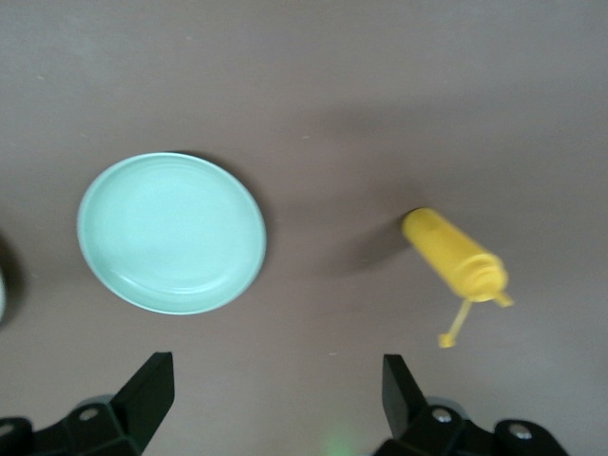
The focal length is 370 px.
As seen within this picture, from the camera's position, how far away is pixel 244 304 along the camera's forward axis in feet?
1.596

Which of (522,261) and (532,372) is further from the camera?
(532,372)

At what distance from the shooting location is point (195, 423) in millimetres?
561

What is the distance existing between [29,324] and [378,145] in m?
0.485

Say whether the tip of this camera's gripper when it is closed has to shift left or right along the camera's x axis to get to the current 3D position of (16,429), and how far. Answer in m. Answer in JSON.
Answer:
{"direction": "left", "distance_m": 0.068}

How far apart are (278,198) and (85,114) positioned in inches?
8.56

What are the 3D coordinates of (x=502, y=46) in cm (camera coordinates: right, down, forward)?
(21.1, -19.8, 39.2)

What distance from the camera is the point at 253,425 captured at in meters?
0.577

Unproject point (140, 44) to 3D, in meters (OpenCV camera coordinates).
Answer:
(-0.161, -0.180, 0.353)

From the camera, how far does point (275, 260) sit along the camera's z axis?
465 millimetres

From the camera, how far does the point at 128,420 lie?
0.373 feet

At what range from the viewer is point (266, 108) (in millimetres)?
390

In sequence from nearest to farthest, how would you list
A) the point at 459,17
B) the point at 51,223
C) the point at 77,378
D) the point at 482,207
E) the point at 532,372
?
the point at 459,17, the point at 51,223, the point at 482,207, the point at 77,378, the point at 532,372

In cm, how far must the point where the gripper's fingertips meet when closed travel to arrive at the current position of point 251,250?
28.1

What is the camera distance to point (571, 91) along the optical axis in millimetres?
421

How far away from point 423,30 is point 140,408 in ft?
1.341

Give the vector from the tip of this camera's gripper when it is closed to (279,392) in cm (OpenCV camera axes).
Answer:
(-2.9, 18.8, 39.2)

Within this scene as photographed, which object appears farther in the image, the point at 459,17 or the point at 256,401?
the point at 256,401

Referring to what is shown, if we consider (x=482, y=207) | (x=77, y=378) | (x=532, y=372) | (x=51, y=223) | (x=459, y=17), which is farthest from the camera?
(x=532, y=372)

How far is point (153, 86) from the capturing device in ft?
1.211

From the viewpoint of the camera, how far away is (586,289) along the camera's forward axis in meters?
0.545

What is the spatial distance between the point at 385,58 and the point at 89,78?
0.299 m

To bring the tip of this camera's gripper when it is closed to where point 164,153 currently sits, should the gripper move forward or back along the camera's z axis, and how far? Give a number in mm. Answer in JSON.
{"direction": "forward", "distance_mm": 206}

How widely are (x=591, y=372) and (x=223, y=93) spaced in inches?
28.95

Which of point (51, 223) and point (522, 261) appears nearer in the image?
point (51, 223)

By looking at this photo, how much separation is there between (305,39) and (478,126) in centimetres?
22.1

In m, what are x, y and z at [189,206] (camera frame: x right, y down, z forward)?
(-0.133, -0.026, 0.417)
